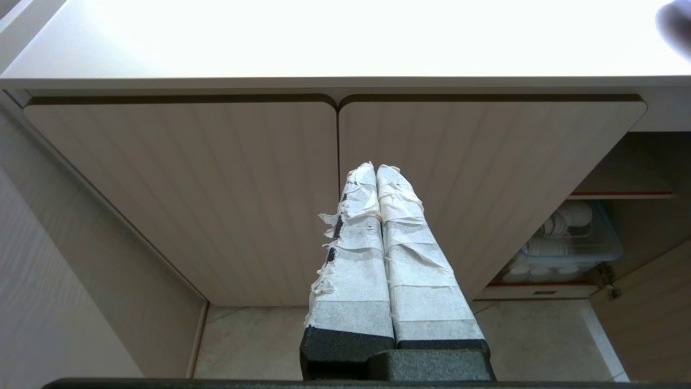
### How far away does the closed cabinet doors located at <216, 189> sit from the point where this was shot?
The closed cabinet doors located at <216, 189> sits about 585 mm away.

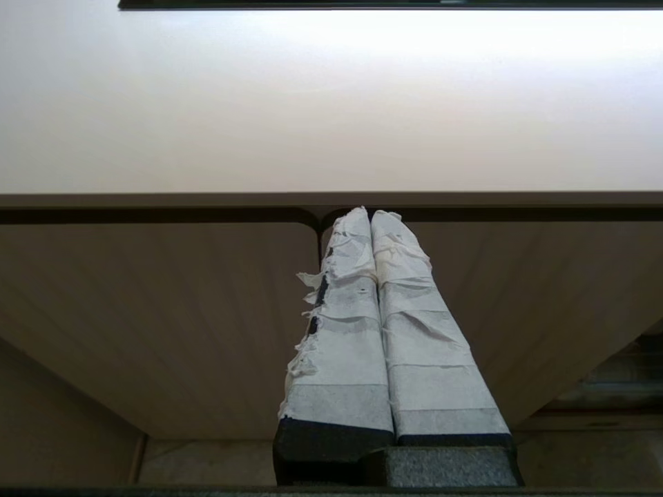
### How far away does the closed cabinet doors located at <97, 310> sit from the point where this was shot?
The closed cabinet doors located at <97, 310> sits about 498 mm away.

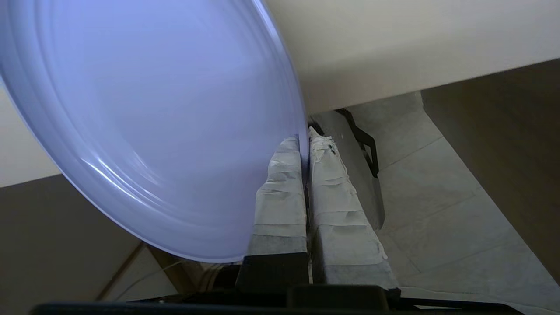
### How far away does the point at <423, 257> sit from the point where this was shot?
The point at <423, 257> sits about 1468 mm away.

